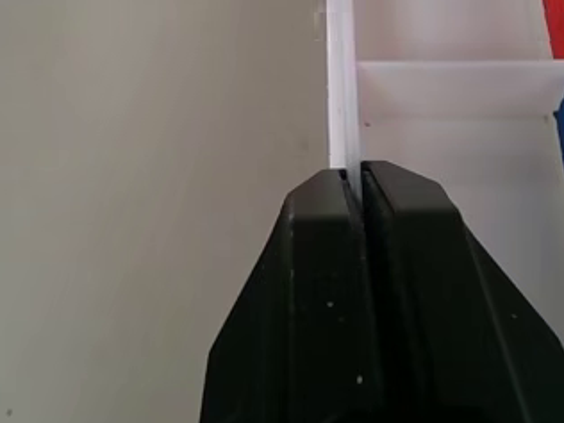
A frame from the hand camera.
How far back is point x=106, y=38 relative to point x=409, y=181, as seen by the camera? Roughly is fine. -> ~6 cm
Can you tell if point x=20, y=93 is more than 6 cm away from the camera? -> yep
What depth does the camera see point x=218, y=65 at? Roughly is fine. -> ~14 cm
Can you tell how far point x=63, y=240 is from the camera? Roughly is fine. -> ~13 cm
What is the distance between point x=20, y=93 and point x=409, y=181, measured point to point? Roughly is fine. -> ~9 cm
